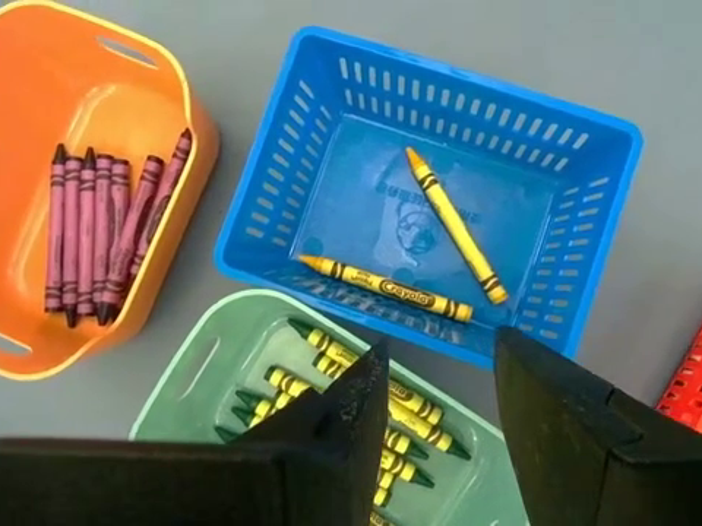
The z-distance from the camera to point column 204, row 329 is 19.9 cm.
Measured from the camera, point column 288, row 328 is 24.8 cm away.
Looking through the camera, point column 81, row 414 is about 26.4 cm away.
